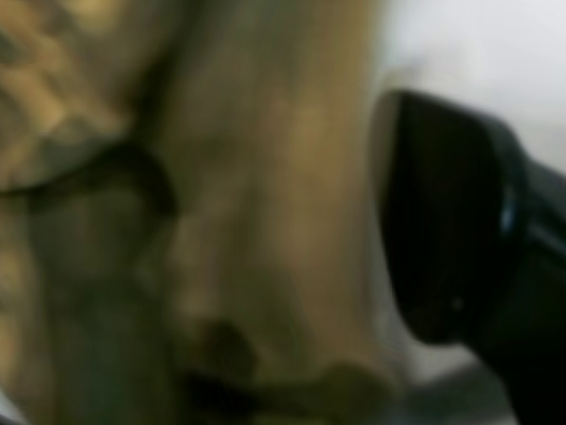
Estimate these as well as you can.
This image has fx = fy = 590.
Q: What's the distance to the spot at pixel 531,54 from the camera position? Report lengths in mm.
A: Close to 104 millimeters.
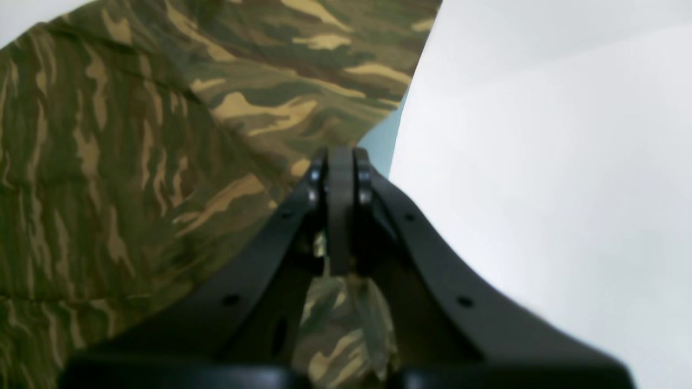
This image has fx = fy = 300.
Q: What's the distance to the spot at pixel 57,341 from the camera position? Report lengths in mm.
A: Close to 256 millimeters.
